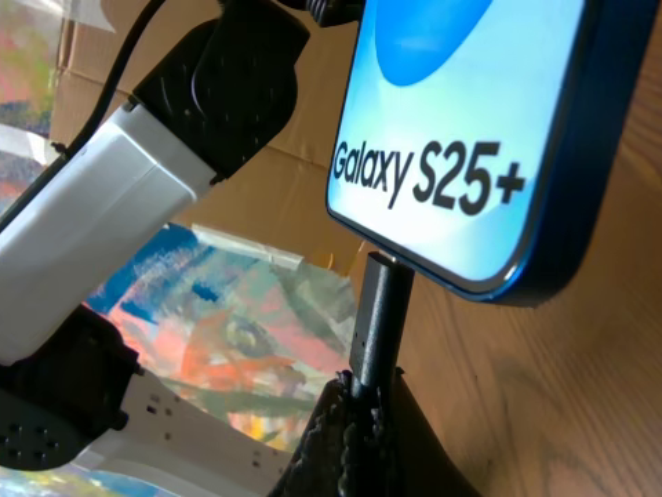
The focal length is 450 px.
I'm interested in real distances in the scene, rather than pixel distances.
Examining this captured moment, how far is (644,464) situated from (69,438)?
0.371m

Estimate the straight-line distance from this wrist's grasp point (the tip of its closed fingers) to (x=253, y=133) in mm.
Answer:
146

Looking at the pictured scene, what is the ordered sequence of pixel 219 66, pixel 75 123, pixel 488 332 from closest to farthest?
pixel 219 66 < pixel 488 332 < pixel 75 123

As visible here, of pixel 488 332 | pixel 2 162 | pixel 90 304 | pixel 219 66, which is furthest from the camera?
pixel 90 304

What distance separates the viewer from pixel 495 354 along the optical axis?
45.6cm

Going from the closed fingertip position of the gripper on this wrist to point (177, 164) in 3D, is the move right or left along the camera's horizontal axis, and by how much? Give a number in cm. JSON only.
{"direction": "left", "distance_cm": 7.5}

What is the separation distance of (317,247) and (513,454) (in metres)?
0.617

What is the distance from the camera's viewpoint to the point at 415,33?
76 millimetres

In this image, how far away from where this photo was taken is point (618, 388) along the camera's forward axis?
319 mm

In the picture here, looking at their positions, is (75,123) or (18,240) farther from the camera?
(75,123)

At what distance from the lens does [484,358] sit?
1.544ft

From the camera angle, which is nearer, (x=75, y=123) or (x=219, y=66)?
(x=219, y=66)

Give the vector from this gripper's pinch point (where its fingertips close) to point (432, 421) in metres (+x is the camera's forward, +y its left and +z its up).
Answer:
(0.431, -0.116, -0.171)

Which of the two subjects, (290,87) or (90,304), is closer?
(290,87)

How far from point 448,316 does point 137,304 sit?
729 mm

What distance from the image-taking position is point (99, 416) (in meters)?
0.298

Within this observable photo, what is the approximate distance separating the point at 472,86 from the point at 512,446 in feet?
1.384

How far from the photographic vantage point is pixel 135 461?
316 millimetres

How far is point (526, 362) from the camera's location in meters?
0.413

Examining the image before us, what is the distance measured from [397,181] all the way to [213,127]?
149 mm

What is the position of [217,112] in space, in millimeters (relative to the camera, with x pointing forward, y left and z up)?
(199, 50, 60)

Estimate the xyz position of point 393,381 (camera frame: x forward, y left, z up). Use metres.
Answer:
(0.085, -0.012, -0.025)

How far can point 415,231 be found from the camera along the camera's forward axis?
0.213 feet

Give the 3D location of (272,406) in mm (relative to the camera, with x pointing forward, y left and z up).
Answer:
(1191, 153, -417)

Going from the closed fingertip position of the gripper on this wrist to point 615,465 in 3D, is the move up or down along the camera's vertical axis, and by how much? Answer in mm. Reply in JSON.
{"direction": "down", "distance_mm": 119}

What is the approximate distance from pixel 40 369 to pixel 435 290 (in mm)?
460

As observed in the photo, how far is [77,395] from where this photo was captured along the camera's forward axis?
0.948 feet
